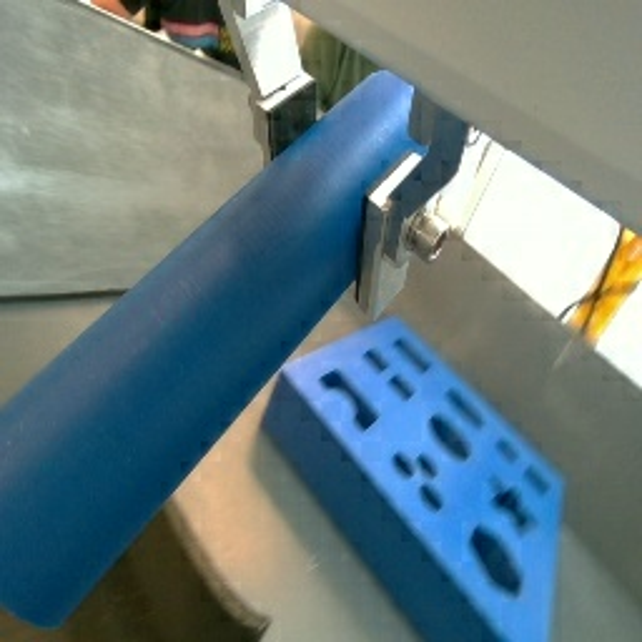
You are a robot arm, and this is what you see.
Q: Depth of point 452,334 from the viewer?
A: 20.7 in
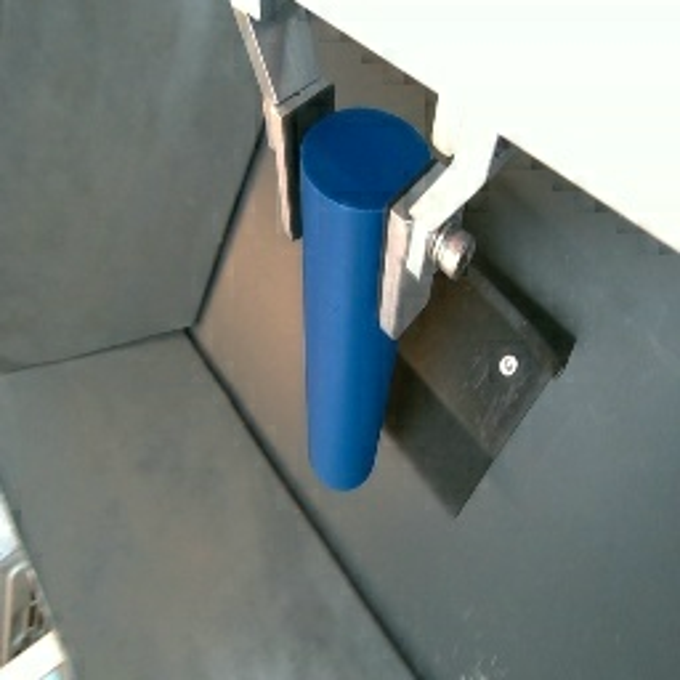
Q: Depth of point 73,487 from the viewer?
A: 15.4 in
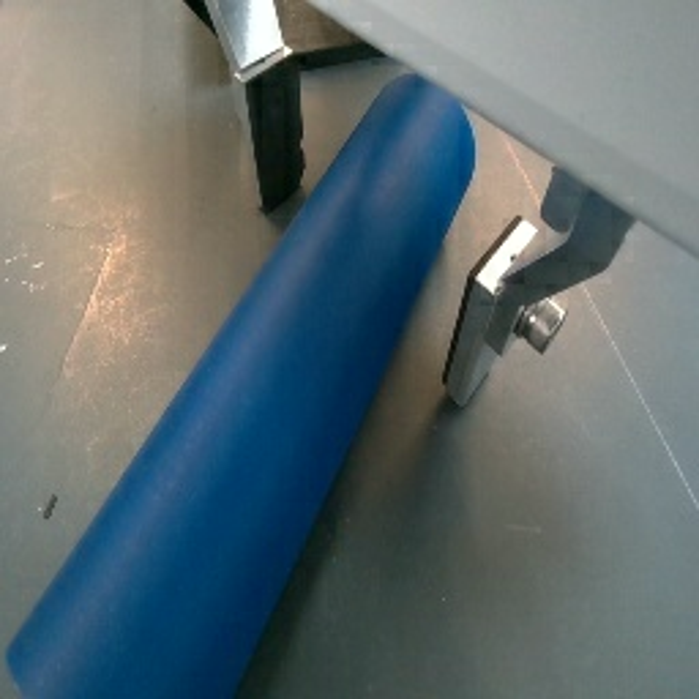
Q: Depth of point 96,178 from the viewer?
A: 6.9 in
